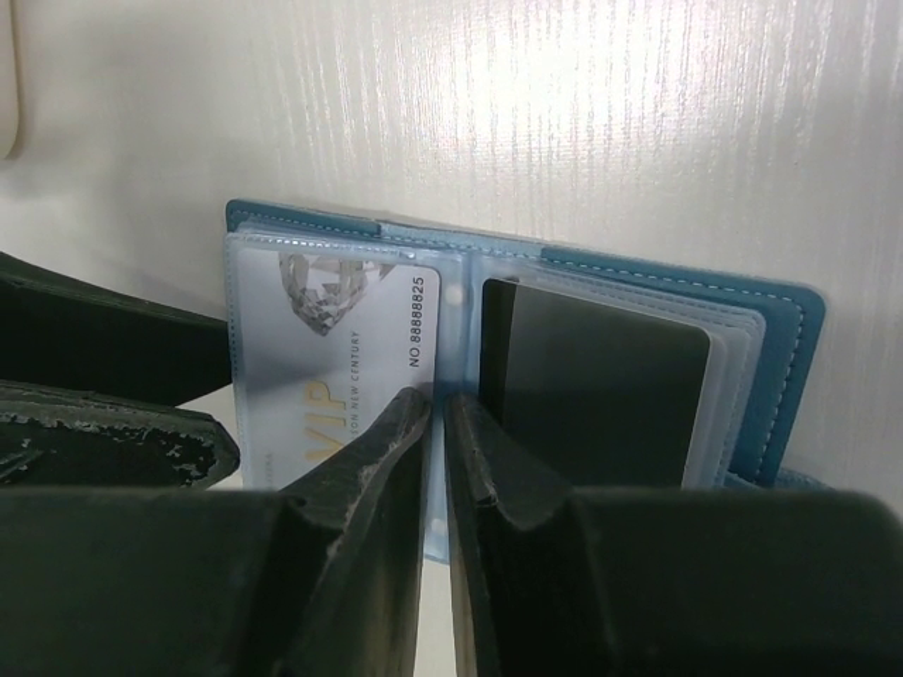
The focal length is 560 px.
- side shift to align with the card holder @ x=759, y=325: 6.4 centimetres right.
